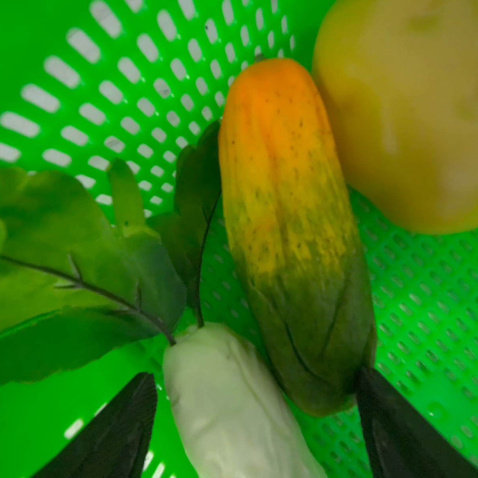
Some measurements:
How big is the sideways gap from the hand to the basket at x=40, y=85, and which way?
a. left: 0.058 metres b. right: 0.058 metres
a.
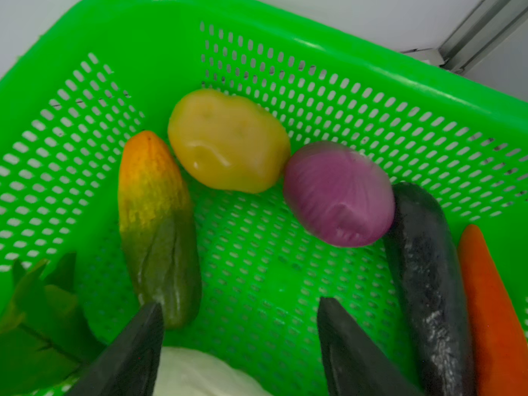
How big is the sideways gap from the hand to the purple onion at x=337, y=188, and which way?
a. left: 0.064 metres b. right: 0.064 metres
b.
